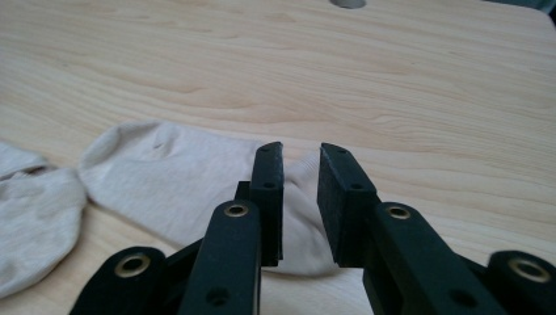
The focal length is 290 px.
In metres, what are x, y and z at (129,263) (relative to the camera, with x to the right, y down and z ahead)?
(-0.031, 0.022, 0.059)

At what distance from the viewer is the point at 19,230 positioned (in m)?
0.150

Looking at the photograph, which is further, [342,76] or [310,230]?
[342,76]

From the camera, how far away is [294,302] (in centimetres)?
13.7

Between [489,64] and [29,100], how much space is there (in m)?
0.425

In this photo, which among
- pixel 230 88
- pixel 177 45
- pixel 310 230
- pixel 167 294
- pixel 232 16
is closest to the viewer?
pixel 167 294

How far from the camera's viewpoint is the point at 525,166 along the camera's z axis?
0.200 metres

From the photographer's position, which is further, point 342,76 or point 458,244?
point 342,76

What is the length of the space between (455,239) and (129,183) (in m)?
0.198

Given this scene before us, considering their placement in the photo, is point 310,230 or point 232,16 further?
point 232,16

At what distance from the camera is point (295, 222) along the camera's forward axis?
0.160 meters

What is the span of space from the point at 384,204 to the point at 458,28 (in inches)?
14.53

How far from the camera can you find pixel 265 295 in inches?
5.45

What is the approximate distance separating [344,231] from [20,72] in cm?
32.3

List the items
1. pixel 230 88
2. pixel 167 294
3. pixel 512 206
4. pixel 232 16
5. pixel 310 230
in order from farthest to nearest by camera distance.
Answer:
pixel 232 16, pixel 230 88, pixel 512 206, pixel 310 230, pixel 167 294

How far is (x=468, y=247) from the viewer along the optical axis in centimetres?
15.8

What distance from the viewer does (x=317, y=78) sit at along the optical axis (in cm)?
26.2

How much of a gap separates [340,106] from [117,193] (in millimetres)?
175

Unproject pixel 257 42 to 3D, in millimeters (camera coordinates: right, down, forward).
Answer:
(-21, -121, 301)

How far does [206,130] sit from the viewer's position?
0.699ft

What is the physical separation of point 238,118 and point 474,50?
0.271m

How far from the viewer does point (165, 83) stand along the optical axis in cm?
25.1

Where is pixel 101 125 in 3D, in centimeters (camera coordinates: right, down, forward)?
(-13.3, -2.4, 21.4)
